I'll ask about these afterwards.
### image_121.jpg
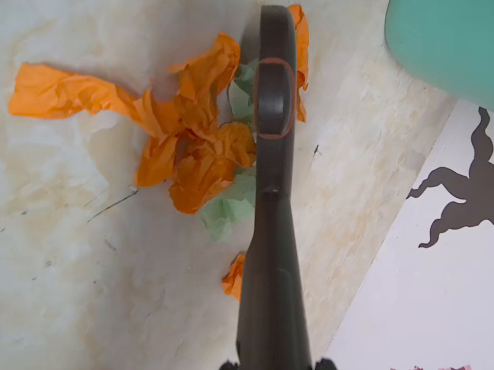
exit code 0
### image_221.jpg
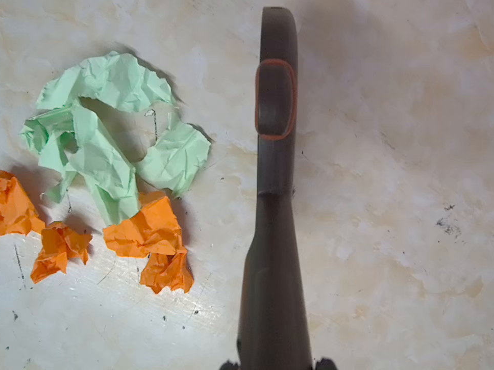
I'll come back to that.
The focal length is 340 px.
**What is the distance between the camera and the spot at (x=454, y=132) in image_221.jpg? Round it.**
Somewhere near 0.28 meters.

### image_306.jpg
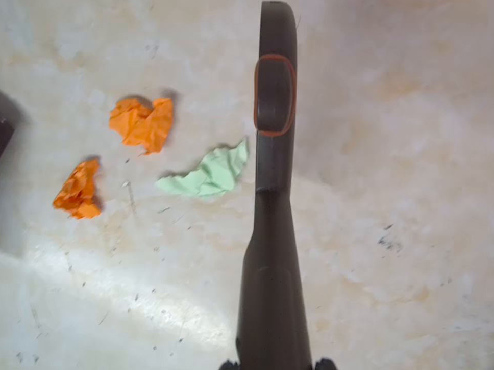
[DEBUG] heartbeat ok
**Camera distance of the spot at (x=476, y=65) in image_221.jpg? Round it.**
Close to 0.28 meters.

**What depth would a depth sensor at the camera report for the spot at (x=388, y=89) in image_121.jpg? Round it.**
That's 0.36 meters.

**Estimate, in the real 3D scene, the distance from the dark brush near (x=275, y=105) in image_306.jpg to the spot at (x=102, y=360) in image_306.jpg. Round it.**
Just about 0.31 meters.

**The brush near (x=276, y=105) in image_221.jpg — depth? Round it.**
It's 0.16 meters away.

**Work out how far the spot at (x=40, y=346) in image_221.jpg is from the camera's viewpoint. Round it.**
0.28 meters from the camera.

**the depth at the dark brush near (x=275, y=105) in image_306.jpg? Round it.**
Approximately 0.16 meters.

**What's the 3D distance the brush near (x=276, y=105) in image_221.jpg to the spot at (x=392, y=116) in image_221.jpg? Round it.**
Estimated: 0.16 meters.

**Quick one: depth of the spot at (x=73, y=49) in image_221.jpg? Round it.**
Approximately 0.26 meters.

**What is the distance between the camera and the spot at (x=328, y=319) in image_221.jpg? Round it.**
0.30 meters, roughly.

